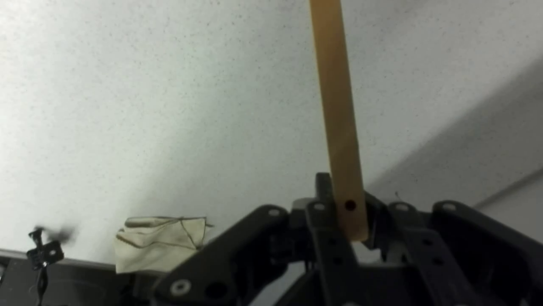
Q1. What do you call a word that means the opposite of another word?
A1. An antonym

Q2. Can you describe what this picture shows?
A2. A black gripper holds a flat, light brown strip with a hole near its end above a speckled white surface, with a crumpled beige cloth near the lower left.

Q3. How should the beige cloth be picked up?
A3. Pinch a raised fold of the fabric and lift it gently.

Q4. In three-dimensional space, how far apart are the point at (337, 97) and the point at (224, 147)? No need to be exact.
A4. ~335 millimetres

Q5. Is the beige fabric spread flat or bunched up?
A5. It is bunched up and creased.

